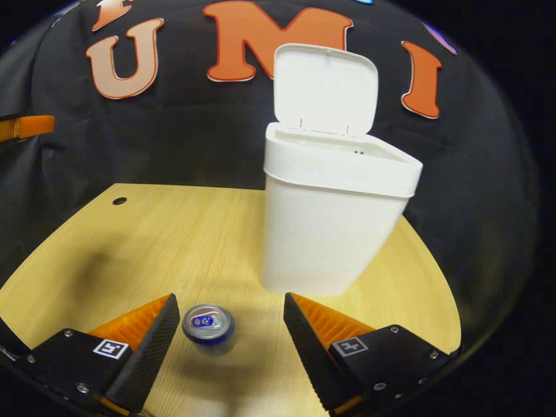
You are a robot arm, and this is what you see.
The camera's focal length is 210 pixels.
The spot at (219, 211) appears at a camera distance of 20.8 in.
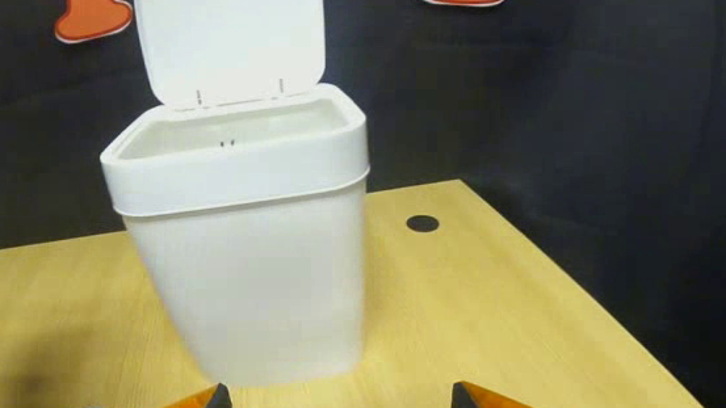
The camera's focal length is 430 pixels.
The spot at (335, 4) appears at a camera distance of 20.0 in.
